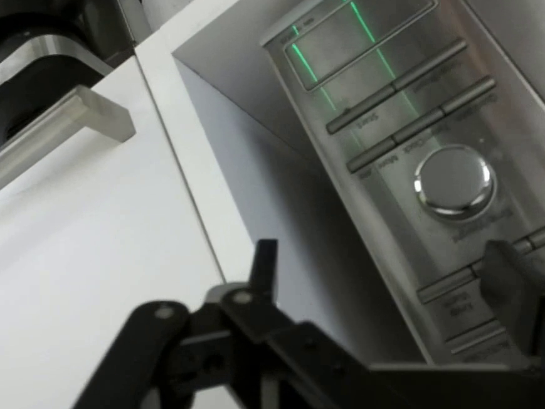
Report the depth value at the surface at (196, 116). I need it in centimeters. 22.8 centimeters
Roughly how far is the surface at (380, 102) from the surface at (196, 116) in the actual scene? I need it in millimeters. 89 millimeters
